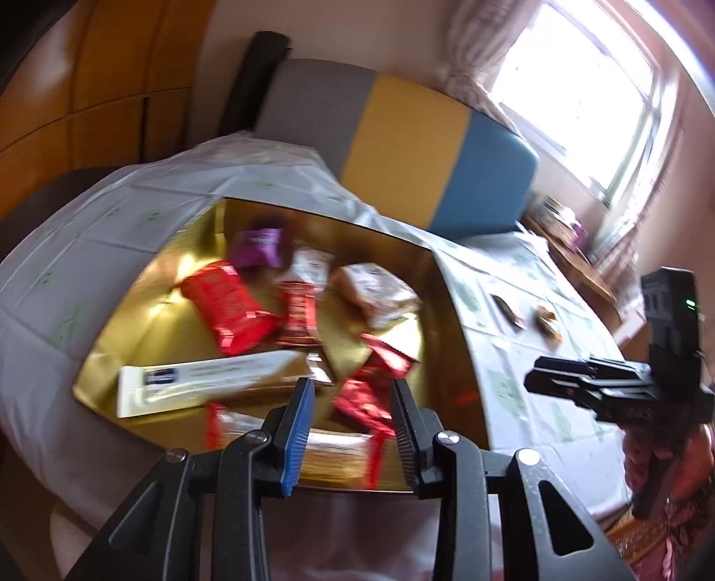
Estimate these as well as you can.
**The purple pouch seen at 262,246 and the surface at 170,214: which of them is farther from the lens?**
The surface at 170,214.

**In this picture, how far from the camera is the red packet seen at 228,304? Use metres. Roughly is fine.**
Approximately 0.22m.

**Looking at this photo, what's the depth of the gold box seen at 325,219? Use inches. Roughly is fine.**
Approximately 12in.

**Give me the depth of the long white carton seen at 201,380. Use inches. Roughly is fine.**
Approximately 7in.

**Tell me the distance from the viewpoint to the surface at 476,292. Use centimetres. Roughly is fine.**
Approximately 41cm.

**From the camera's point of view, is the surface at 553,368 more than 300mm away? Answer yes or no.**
No.

